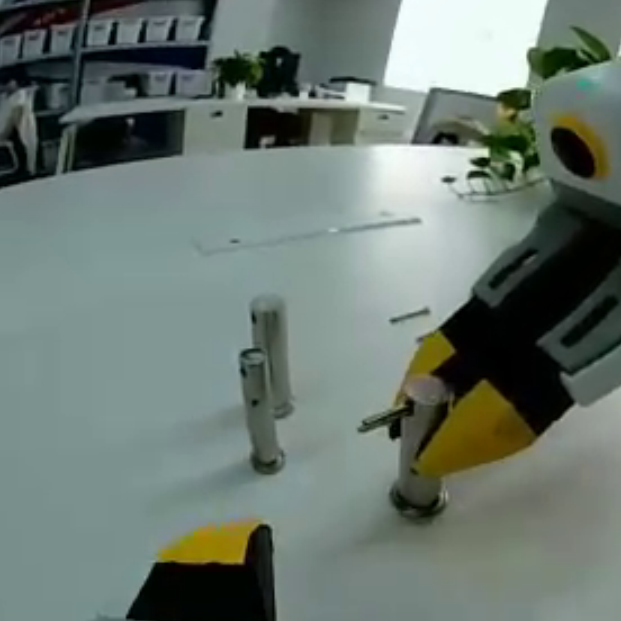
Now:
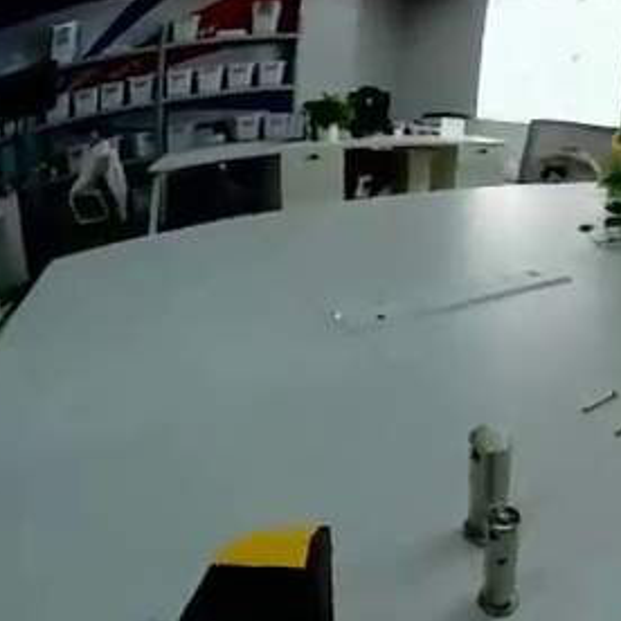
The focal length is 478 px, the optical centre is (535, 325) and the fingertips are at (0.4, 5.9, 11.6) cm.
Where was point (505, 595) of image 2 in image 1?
[270, 452]
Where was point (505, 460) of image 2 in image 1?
[275, 320]
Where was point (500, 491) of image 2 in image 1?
[273, 351]
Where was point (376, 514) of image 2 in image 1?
[191, 396]
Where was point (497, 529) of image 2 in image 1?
[244, 374]
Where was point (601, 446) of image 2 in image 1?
[403, 348]
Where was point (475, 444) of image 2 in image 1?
[253, 308]
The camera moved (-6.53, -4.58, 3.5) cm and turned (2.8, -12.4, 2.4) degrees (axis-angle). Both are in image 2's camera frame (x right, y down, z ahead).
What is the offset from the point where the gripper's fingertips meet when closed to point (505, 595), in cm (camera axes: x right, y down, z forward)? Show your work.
Match in image 1: (270, 452)
Lens distortion: too large to triangulate
Depth by eye ≈ 18.6 cm
Right of the camera ≈ -1.4 cm
Down from the camera ≈ 11.9 cm
From the fingertips = (right, down, depth) - fingertips = (-1.4, 11.9, 18.6) - (0.4, 5.9, 11.6) = (-1.8, 6.0, 7.0) cm
Between the fingers? no
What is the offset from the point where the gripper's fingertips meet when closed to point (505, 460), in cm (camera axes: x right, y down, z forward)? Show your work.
Match in image 1: (275, 320)
Lens distortion: large, but it has little effect on this depth
With the camera's turn undone = (275, 320) rotated by (-2.8, 12.4, -2.4) degrees = (397, 351)
Disparity in y = 351 - 460 = -109 px
Pixels from centre = 351 - 325 = 26 px
Depth = (focal length · move down - pixels from centre · move ahead) / disparity = (478 · (-4.58) - 26 · 3.5) / (-109) = (-2189.24 - 91) / (-109) = -2280.24 / (-109) = 20.9 cm
Right of the camera ≈ -1.4 cm
Down from the camera ≈ 6.1 cm
From the fingertips = (right, down, depth) - fingertips = (-1.4, 6.1, 20.9) - (0.4, 5.9, 11.6) = (-1.8, 0.2, 9.3) cm
Between the fingers? no
